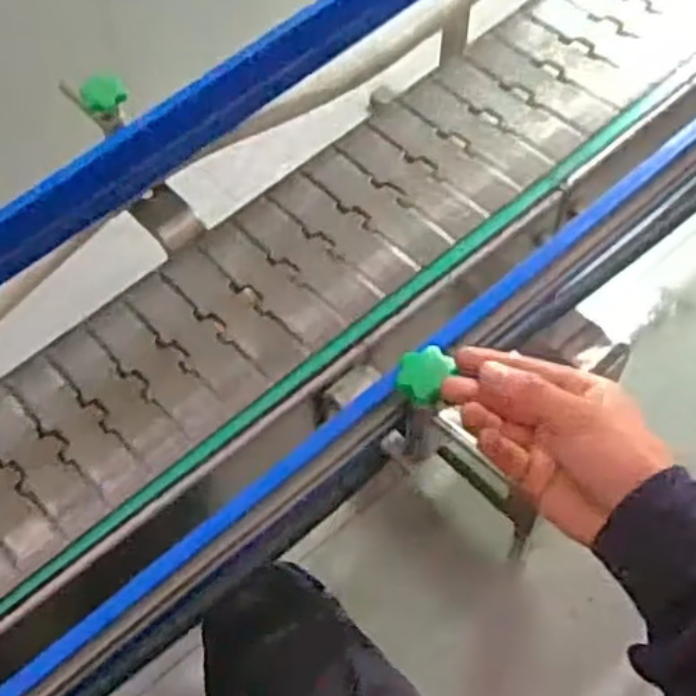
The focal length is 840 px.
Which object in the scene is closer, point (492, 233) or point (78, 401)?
point (78, 401)

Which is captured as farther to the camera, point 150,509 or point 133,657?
point 150,509

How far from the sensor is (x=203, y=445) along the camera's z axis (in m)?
0.623

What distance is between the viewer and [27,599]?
0.555m

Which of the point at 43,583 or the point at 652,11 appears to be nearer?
the point at 43,583

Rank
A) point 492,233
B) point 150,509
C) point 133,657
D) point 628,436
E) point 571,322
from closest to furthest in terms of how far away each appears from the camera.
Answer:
1. point 628,436
2. point 133,657
3. point 150,509
4. point 492,233
5. point 571,322

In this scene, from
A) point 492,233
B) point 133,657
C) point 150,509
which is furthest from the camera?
point 492,233

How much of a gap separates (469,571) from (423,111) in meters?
0.723

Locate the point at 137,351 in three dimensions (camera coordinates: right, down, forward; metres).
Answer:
(-0.166, 0.003, 0.656)

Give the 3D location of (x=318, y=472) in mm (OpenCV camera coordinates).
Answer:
(-21, 83, 557)

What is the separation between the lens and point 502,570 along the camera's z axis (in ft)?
4.088

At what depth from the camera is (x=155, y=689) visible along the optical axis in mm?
1235

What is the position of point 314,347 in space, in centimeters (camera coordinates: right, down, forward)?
(-2.9, 0.1, 66.8)

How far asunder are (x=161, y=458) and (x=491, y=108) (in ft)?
1.407

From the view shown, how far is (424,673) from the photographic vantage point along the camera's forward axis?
3.980ft

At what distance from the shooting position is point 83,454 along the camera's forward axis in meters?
0.616

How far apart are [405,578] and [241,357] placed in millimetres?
735

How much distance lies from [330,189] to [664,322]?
99.2 cm

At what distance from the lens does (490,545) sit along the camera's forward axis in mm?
1268

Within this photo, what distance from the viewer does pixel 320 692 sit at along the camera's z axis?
0.579 meters

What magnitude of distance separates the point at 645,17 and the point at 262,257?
0.434m

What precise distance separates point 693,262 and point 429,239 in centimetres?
120.6

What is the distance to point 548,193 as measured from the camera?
0.751m
